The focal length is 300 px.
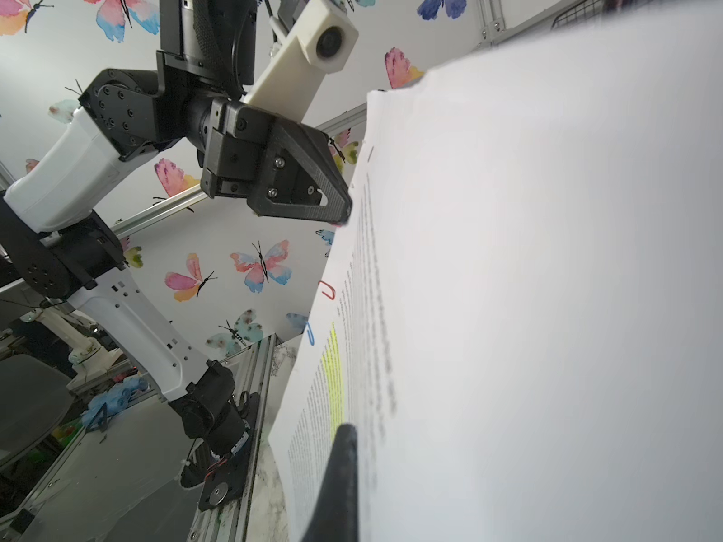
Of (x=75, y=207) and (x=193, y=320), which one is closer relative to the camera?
(x=75, y=207)

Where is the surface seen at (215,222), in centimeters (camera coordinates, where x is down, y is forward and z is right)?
(-10.6, 70.1, -34.6)

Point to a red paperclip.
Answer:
(326, 290)

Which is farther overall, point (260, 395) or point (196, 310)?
point (196, 310)

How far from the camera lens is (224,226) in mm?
707

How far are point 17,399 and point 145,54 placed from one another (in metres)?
1.459

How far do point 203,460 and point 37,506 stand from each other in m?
0.439

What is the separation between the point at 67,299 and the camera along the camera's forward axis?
0.360 metres

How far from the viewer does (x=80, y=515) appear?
534mm

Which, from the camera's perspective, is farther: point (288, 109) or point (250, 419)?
point (250, 419)

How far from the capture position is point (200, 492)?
1.568 feet

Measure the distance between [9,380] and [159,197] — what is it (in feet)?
4.203

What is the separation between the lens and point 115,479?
578mm

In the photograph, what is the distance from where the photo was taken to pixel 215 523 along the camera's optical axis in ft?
1.389

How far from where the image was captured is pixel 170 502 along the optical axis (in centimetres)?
48.5

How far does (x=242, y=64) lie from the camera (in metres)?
0.234

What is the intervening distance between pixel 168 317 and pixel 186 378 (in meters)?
0.368

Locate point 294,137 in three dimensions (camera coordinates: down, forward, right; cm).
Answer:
(-7.9, 19.2, -4.3)
